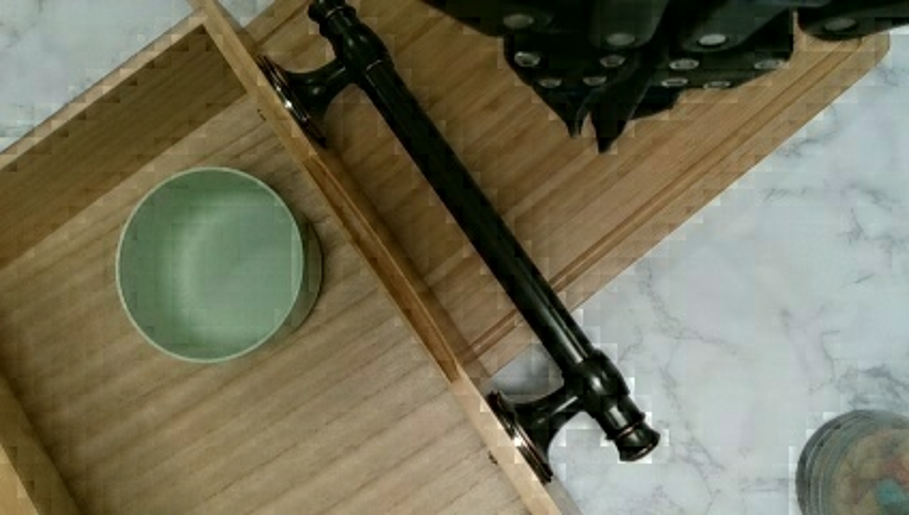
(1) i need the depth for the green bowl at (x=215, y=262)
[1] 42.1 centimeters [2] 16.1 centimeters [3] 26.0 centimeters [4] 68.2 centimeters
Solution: [1] 42.1 centimeters
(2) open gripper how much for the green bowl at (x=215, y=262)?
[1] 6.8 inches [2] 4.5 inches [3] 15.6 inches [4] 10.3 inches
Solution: [2] 4.5 inches
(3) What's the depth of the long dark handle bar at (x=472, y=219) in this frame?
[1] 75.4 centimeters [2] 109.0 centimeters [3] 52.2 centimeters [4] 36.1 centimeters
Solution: [4] 36.1 centimeters
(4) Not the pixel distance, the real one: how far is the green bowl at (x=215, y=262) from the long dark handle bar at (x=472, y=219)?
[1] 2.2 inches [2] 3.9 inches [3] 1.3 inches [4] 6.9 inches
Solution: [4] 6.9 inches
